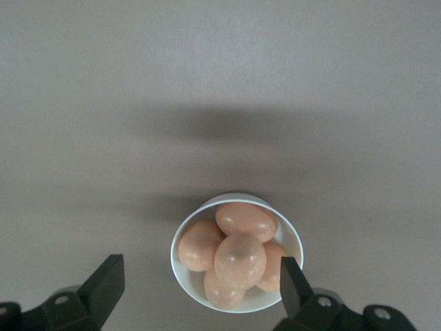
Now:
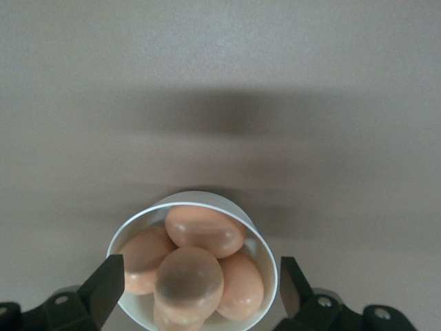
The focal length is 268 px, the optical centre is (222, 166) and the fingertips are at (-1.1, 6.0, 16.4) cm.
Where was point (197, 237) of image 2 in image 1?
[242, 227]
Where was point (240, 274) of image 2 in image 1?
[274, 255]
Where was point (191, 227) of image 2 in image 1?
[237, 219]
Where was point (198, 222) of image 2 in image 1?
[243, 215]
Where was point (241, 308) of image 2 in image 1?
[274, 282]
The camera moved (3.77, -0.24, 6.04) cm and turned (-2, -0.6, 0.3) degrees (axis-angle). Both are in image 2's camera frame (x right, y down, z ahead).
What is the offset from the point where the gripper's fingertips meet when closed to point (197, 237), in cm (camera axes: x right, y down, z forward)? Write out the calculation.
In image 1: (242, 227)
Lens distortion: small
With the camera's turn undone = (242, 227) rotated by (2, 0.6, -0.3) degrees = (245, 217)
Disparity in x = 245 - 197 = 48 px
Pixels from centre = 245 - 222 = 23 px
Depth = (focal length * move right - pixels from centre * move ahead) / disparity = (268 * 3.77 - 23 * 6.04) / 48 = (1010.36 - 138.92) / 48 = 871.44 / 48 = 18.2 cm
Right of the camera = (x - centre x) * depth / focal length = (197 - 222) * 18.2 / 268 = -1.7 cm
Down from the camera = (y - centre y) * depth / focal length = (237 - 166) * 18.2 / 268 = 4.8 cm
From the fingertips = (right, down, depth) - fingertips = (-1.7, 4.8, 18.2) - (-1.1, 6.0, 16.4) = (-0.6, -1.2, 1.8) cm
Is that point where the fingertips would close? no
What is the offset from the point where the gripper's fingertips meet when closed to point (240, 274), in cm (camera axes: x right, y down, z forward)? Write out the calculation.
In image 1: (274, 255)
Lens distortion: small
With the camera's turn undone = (274, 255) rotated by (2, 0.6, -0.3) degrees = (277, 245)
Disparity in x = 277 - 240 = 37 px
Pixels from centre = 277 - 222 = 55 px
Depth = (focal length * move right - pixels from centre * move ahead) / disparity = (268 * 3.77 - 55 * 6.04) / 37 = (1010.36 - 332.2) / 37 = 678.16 / 37 = 18.3 cm
Right of the camera = (x - centre x) * depth / focal length = (240 - 222) * 18.3 / 268 = 1.2 cm
Down from the camera = (y - centre y) * depth / focal length = (274 - 166) * 18.3 / 268 = 7.4 cm
From the fingertips = (right, down, depth) - fingertips = (1.2, 7.4, 18.3) - (-1.1, 6.0, 16.4) = (2.3, 1.4, 1.9) cm
Is that point where the fingertips would close? no
